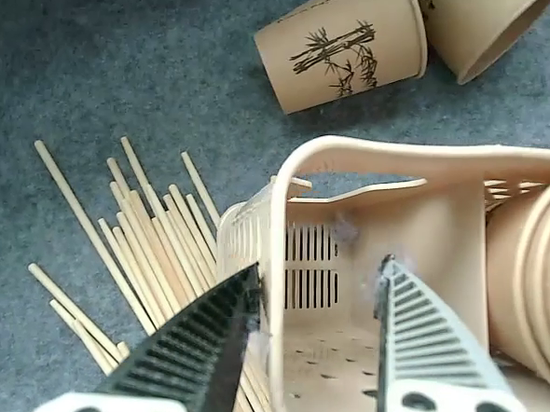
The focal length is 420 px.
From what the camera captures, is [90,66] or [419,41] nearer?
[419,41]

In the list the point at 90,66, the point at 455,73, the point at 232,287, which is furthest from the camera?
the point at 90,66

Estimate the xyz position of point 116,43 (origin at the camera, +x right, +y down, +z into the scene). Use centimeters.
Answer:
(-11.2, -11.6, 30.5)

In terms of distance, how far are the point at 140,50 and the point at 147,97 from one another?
3.4cm

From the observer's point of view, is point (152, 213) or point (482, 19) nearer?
point (482, 19)

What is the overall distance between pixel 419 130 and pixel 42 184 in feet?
0.87

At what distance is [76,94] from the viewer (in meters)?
0.30

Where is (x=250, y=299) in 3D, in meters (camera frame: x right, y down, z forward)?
(-0.007, 0.027, 0.123)

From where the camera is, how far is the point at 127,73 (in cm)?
30.3

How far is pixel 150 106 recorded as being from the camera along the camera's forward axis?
300 mm

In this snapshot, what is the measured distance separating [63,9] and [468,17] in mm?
272

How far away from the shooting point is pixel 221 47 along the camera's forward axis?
30.0 cm

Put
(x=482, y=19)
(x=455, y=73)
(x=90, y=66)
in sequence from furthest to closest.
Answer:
1. (x=90, y=66)
2. (x=455, y=73)
3. (x=482, y=19)

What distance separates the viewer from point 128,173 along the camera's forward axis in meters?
0.30

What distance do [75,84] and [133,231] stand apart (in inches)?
4.53

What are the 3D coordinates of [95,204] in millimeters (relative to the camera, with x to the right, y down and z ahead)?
(-124, -1, 295)

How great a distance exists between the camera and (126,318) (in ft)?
0.94

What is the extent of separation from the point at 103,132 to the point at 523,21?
0.29 metres

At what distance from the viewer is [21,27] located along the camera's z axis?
1.017 ft

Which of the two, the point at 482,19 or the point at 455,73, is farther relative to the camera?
the point at 455,73

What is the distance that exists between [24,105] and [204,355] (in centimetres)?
28.5

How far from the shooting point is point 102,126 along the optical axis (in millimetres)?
300

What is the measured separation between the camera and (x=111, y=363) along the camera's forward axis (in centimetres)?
28.3
